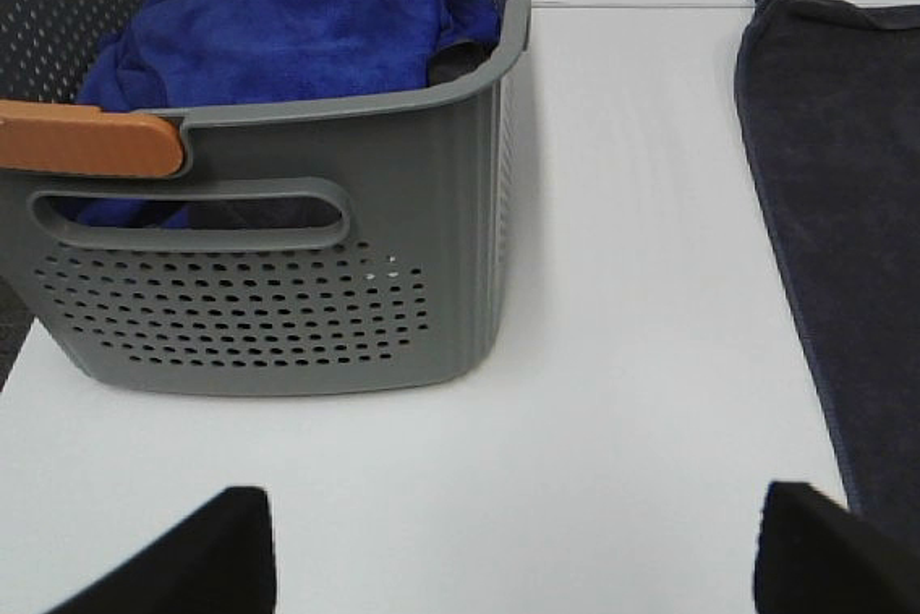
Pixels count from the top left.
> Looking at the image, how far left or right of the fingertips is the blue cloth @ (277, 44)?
5.1 inches left.
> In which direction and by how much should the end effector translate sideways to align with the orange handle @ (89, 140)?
5.7 inches left.
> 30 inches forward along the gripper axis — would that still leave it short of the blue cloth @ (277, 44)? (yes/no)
No.
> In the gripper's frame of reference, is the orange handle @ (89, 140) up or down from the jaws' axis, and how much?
1.4 inches up.
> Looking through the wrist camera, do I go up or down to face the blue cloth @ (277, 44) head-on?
Up.
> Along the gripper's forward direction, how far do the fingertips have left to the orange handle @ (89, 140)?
7.2 inches.
